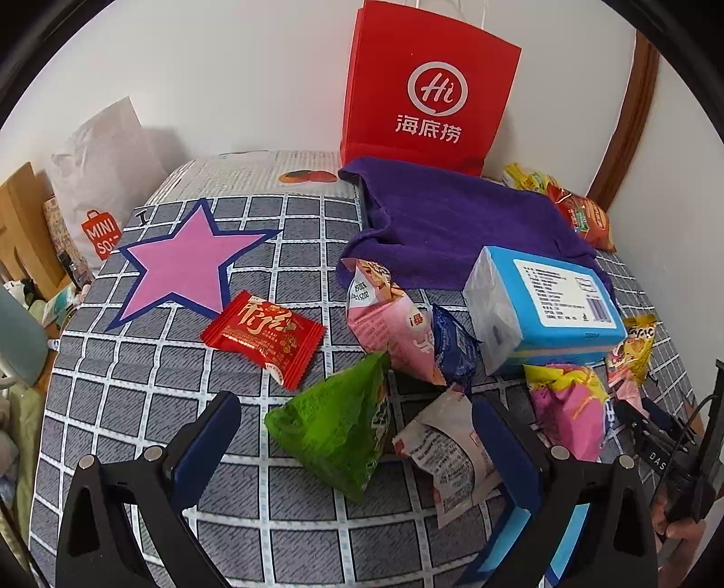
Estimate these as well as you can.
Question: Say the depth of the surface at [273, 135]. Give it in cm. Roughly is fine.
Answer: 40 cm.

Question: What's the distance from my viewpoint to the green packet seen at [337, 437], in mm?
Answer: 119 mm.

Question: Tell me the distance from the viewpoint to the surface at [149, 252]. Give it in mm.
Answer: 225 mm.

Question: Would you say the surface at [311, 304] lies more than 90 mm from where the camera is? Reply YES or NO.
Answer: YES.

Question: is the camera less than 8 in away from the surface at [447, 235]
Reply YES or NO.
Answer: NO.

